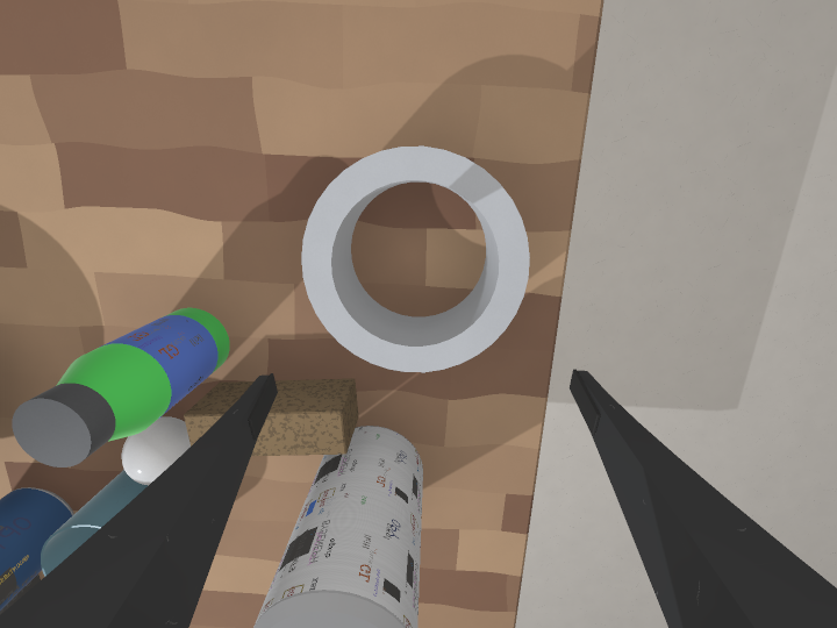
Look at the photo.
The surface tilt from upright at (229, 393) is 0°.
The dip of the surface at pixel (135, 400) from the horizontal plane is 68°.
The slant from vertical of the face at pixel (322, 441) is 90°.
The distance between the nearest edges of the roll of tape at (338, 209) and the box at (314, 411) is 0.04 m.
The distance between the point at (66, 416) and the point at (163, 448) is 0.09 m.
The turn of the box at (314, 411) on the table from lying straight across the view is 3°.
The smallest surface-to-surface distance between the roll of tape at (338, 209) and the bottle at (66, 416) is 0.07 m.
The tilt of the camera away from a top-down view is 17°.
